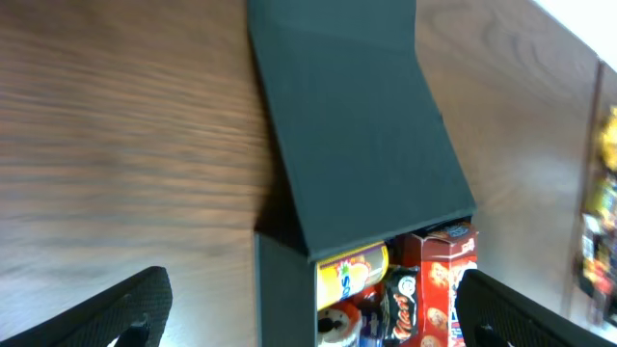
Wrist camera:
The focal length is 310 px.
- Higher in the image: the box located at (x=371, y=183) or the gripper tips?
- the box located at (x=371, y=183)
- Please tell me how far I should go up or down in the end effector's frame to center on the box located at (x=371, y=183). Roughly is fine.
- 4 cm down
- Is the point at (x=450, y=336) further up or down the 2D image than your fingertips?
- down
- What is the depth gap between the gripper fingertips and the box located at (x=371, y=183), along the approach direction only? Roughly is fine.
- 14 cm
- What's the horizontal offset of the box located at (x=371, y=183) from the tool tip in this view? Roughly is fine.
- 5 cm right
